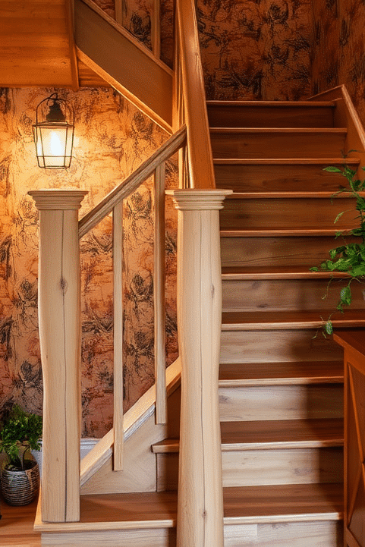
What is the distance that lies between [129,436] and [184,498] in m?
0.39

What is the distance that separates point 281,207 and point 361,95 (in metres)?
0.76

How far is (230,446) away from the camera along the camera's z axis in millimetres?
2941

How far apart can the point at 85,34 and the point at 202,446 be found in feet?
6.45

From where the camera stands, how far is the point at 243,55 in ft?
16.1

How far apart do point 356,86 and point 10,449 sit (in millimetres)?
2537

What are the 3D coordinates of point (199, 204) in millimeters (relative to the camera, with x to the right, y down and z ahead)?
(57, -228, 2559)

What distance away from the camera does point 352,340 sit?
2775 millimetres

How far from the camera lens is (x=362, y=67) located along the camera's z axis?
3891mm

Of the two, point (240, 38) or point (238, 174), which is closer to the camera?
point (238, 174)

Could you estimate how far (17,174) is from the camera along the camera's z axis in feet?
13.9

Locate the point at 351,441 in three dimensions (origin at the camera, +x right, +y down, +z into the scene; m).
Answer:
(0.58, 0.57, 2.80)

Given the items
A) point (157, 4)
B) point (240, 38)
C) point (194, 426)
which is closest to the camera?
point (194, 426)

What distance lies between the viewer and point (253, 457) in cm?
302

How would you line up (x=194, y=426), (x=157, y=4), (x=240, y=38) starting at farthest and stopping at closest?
(x=240, y=38) > (x=157, y=4) > (x=194, y=426)

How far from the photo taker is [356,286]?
3.41 meters

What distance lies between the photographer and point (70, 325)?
2.73m

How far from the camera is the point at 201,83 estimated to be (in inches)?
126

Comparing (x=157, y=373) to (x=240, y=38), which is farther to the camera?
(x=240, y=38)

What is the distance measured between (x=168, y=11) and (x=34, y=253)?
1711 millimetres

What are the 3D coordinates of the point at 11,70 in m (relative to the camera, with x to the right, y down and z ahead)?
(-0.86, -1.01, 3.80)

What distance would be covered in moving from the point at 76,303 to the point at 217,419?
61 centimetres
